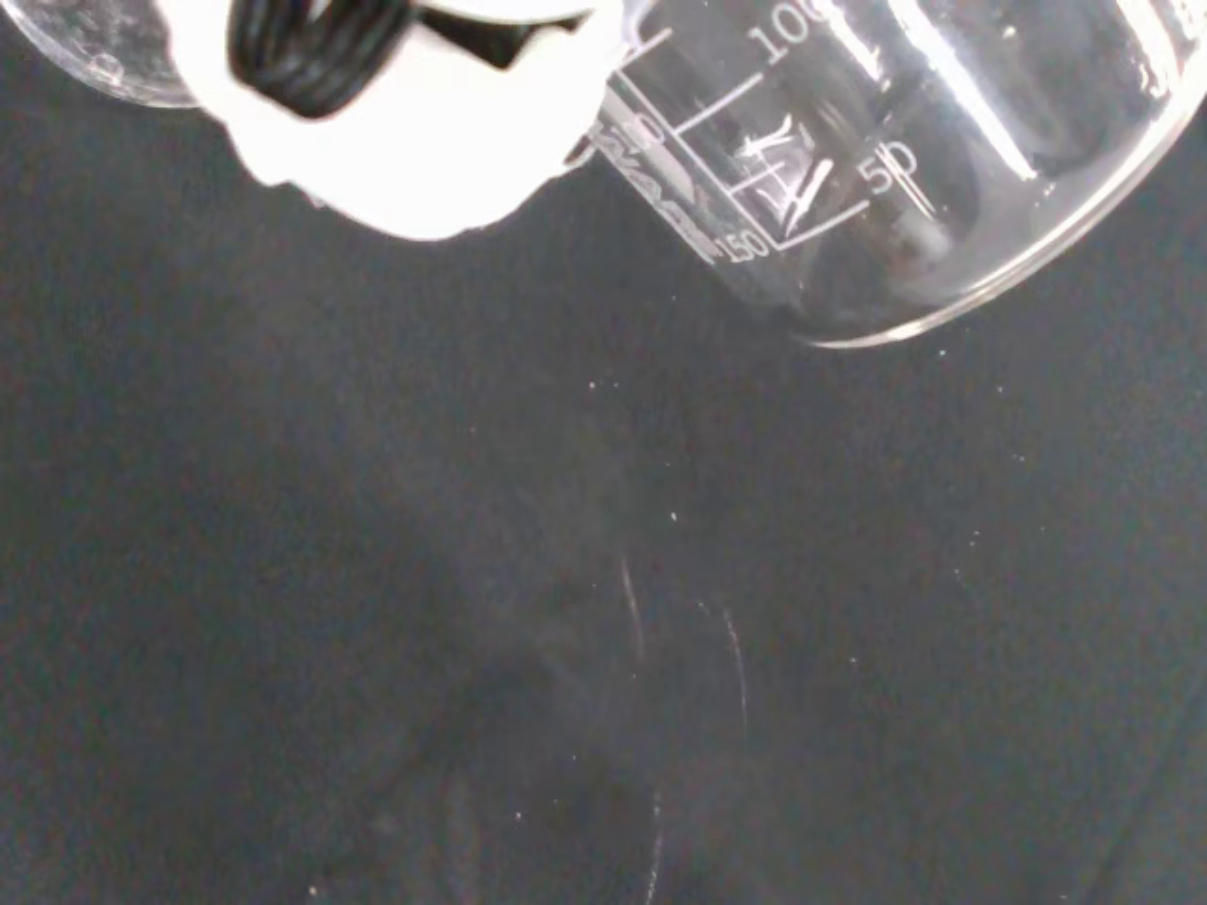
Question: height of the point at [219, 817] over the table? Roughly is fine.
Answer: 0 cm

